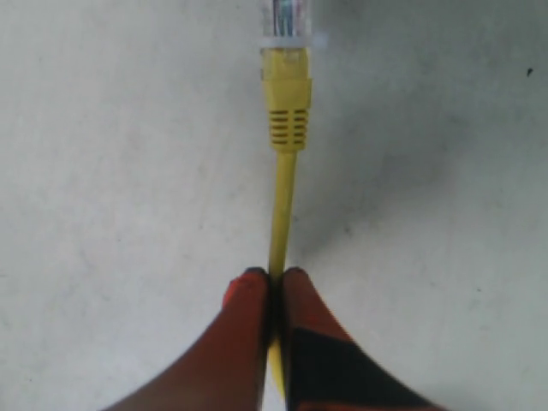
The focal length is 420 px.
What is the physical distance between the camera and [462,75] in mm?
138

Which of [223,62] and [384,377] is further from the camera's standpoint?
[223,62]

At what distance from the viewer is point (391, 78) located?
0.457 ft

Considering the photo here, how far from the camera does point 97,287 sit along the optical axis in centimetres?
14.9

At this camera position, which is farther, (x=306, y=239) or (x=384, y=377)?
(x=306, y=239)

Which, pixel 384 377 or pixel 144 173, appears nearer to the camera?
pixel 384 377

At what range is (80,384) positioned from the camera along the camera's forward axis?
15.1 centimetres

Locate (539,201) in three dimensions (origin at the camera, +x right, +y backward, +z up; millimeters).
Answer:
(86, -138, -5)

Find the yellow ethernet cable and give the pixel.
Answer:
[282, 197]

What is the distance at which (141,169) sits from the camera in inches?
5.75

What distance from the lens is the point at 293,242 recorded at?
0.14m

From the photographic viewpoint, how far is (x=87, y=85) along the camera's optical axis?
14.6 centimetres

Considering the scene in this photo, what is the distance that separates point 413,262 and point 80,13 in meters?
0.14

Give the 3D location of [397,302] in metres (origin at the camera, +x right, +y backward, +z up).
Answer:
(0.042, -0.142, -0.039)

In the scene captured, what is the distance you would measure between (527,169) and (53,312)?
0.551 ft

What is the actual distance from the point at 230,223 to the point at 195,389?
8.4 cm

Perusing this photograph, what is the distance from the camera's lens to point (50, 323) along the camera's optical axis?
0.15 meters

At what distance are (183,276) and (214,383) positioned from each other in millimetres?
85
